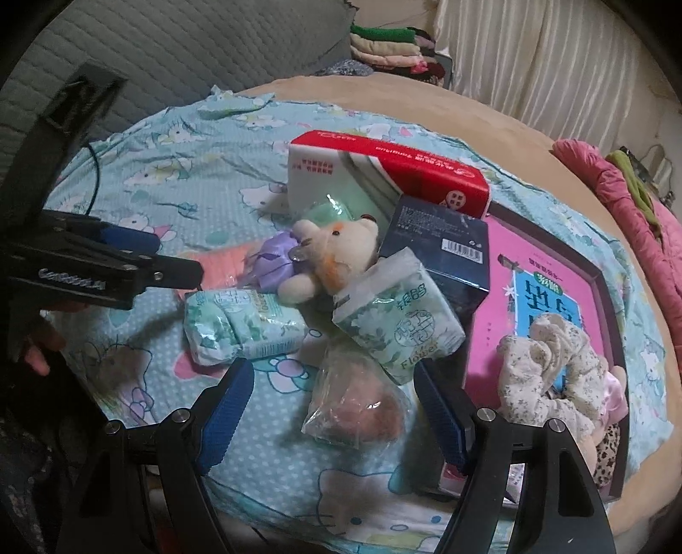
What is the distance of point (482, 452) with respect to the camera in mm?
56

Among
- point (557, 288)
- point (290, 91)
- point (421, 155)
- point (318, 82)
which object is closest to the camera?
point (421, 155)

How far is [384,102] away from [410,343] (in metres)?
0.757

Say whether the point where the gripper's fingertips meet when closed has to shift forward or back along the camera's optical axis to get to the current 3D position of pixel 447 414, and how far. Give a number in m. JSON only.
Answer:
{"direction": "back", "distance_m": 0.052}

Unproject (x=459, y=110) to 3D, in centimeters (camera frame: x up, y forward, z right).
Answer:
(70.3, 76.1, 47.7)

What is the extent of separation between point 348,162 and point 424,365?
16.5 cm

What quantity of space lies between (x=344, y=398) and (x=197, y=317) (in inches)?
3.95

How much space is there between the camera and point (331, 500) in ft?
0.391

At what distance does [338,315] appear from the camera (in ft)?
0.439

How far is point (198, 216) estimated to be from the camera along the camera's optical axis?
9.54 inches

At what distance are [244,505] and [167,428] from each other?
0.364ft

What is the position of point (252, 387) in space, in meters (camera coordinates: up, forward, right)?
(-0.045, 0.113, -0.039)

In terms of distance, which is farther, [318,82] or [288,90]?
[318,82]

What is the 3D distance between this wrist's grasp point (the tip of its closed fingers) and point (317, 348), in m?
0.051

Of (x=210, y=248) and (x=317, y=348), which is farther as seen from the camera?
(x=210, y=248)

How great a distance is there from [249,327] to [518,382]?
0.157 metres

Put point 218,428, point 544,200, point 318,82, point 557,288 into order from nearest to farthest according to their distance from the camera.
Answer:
point 218,428, point 557,288, point 544,200, point 318,82

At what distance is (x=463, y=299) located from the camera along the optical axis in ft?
0.494

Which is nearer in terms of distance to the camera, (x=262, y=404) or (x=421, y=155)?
(x=262, y=404)

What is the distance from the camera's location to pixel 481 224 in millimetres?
175

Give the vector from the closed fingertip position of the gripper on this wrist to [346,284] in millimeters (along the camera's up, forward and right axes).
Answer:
(41, 30, 5)

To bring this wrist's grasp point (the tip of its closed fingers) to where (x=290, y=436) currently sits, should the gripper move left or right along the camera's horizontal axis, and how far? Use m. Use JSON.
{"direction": "left", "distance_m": 0.028}

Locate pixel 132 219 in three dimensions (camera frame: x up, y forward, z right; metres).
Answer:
(0.086, 0.235, -0.241)

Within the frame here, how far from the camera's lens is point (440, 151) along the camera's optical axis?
429mm

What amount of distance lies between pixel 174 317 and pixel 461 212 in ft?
0.788

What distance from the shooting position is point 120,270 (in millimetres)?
87

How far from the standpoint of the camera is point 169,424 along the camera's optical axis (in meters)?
0.064
